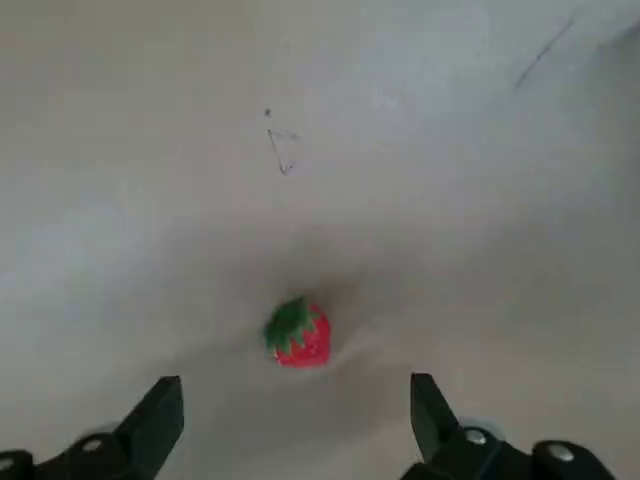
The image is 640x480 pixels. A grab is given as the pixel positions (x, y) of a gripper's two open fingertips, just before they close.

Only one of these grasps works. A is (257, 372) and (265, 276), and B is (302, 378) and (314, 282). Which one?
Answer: B

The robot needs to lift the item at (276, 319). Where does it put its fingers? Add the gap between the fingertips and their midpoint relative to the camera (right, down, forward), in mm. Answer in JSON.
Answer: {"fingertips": [[299, 396], [300, 261]], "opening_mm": 71, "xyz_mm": [-10, 45, 193]}

